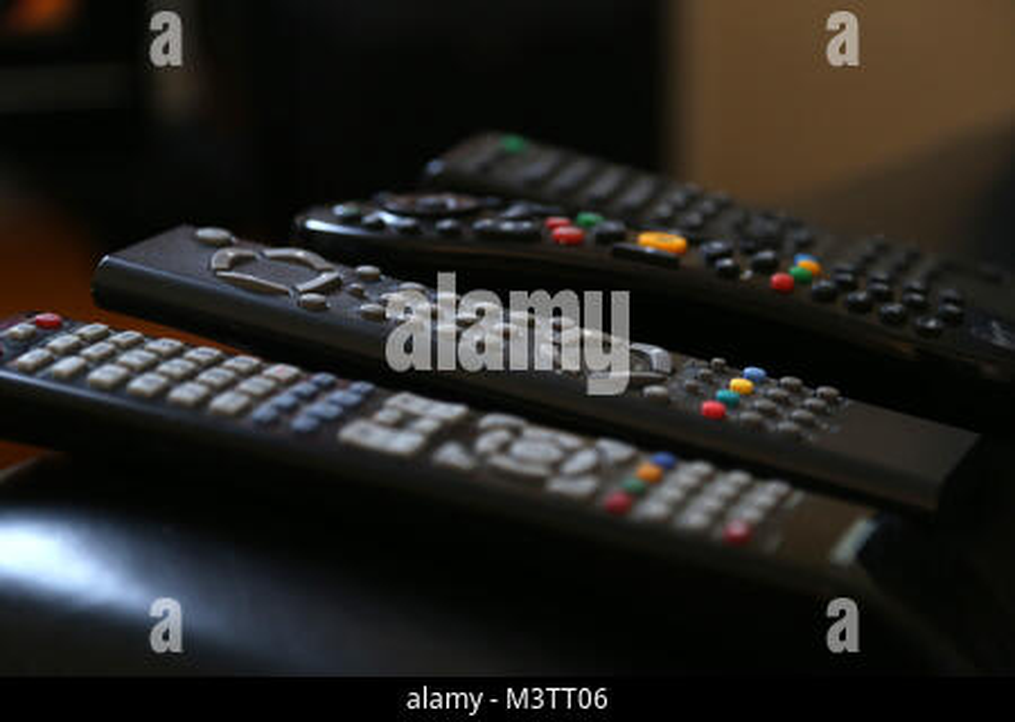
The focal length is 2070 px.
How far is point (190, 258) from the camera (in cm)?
49.3
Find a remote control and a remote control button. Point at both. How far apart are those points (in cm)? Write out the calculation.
Remote control: pixel (560, 395), depth: about 44.4 cm
Remote control button: pixel (253, 283), depth: about 48.2 cm
Gap in the image plane: about 7.5 cm
Depth gap = 48.2 - 44.4 = 3.8 cm
Straight-line distance = sqrt(gap in the image plane^2 + depth gap^2) = sqrt(7.5^2 + 3.8^2) = 8.4 cm
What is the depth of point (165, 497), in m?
0.44
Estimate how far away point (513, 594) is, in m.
0.41
